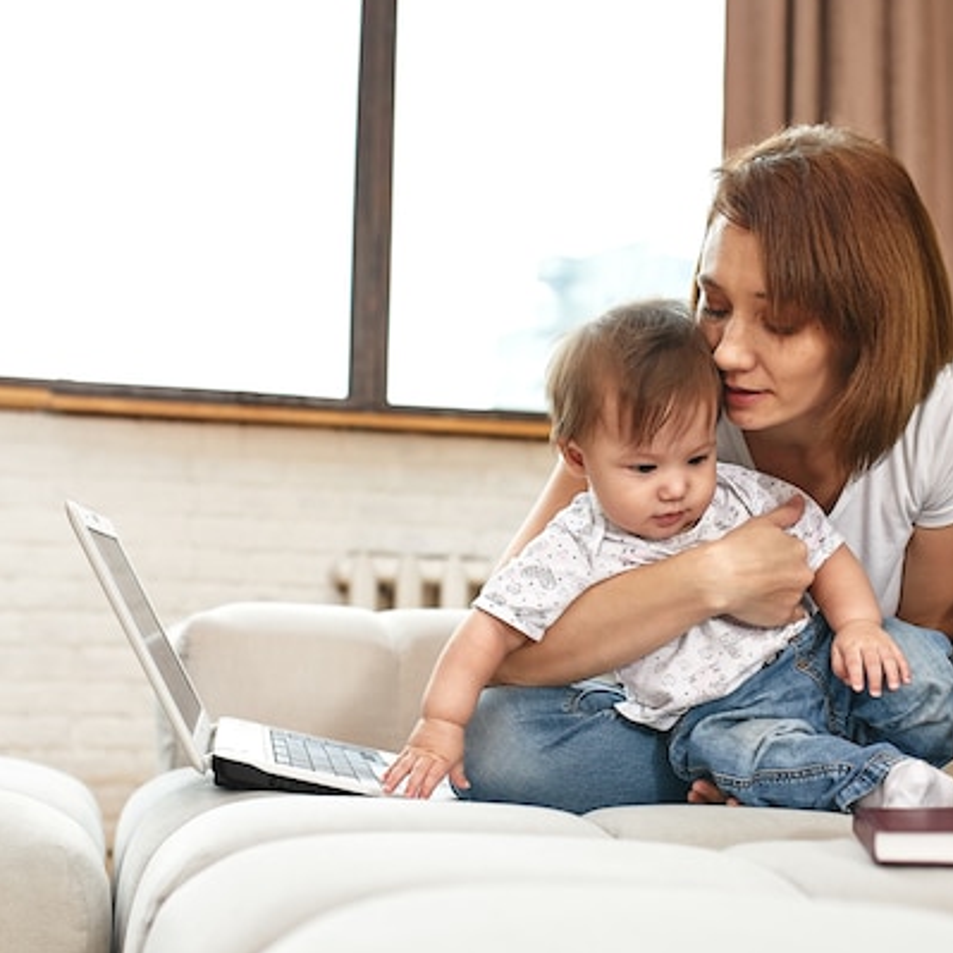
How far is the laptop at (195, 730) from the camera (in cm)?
152.1
